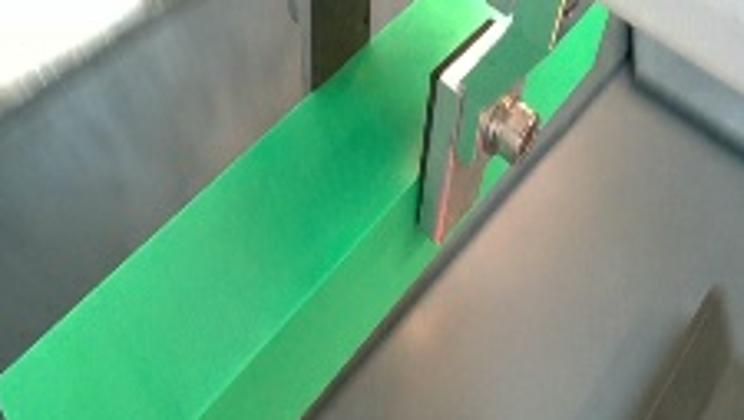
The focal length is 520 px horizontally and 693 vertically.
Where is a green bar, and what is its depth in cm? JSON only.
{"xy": [147, 408], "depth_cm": 11.6}
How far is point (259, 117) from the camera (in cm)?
31.8
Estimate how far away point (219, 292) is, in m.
0.129
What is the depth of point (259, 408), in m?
0.135
